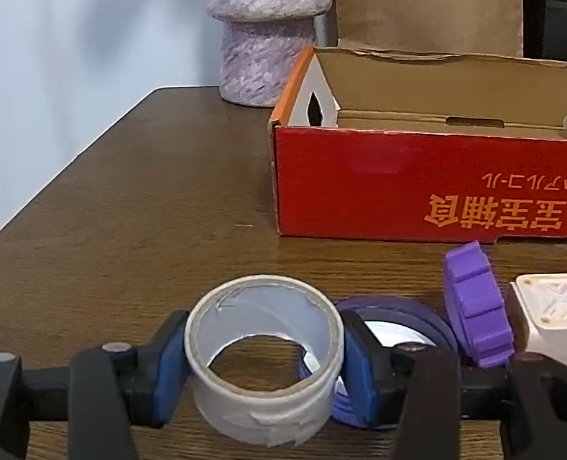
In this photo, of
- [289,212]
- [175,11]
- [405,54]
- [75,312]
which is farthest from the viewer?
[175,11]

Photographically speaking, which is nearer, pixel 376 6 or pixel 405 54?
pixel 405 54

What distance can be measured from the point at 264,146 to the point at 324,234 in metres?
0.15

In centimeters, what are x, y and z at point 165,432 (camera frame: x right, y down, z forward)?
(-4.6, 8.2, 20.1)

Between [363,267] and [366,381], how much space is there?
0.619ft

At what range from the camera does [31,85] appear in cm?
69.5

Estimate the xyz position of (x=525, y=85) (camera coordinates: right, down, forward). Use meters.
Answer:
(0.236, -0.136, 0.469)

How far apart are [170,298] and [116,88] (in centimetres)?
49.3

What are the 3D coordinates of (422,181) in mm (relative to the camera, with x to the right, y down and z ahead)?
(77, -26, 292)

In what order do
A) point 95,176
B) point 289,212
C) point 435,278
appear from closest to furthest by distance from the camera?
point 435,278 < point 289,212 < point 95,176

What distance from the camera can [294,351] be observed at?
0.790ft

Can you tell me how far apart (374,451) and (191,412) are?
0.07 m

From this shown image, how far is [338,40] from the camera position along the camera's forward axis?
57.0 centimetres

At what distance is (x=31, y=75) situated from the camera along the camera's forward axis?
68.7 cm

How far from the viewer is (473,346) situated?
0.649 feet

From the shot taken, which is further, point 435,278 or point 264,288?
point 435,278

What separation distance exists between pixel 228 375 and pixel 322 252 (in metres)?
0.11

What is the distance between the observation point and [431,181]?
0.29 m

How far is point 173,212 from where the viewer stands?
357 mm

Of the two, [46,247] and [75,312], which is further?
[46,247]

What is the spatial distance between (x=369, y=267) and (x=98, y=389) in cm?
22.7

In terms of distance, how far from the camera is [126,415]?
7.8cm

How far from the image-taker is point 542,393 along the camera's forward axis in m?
0.08
